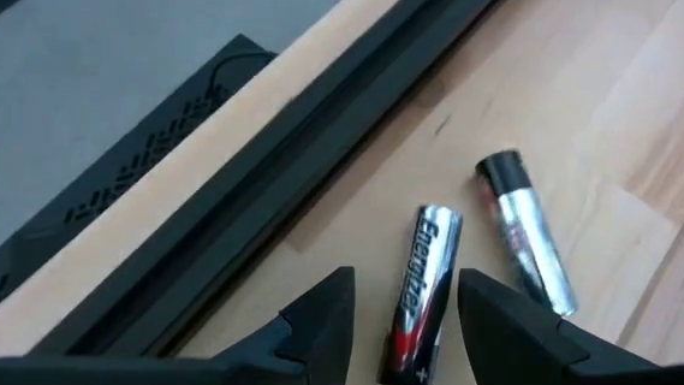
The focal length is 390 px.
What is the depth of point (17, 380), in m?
0.035
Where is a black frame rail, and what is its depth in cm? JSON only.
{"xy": [132, 319], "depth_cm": 9.1}
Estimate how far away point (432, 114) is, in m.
0.129
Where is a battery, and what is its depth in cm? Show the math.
Position in the image: (408, 367)
Endpoints: (400, 294), (446, 303)
Size in the image = √((446 - 400)² + (303 - 294)²) = 47 px
Actual size ≈ 1.3 cm
Depth = focal length · actual size / size in the image = 390 · 1.3 / 47 = 10.8 cm
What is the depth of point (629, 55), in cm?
14.4
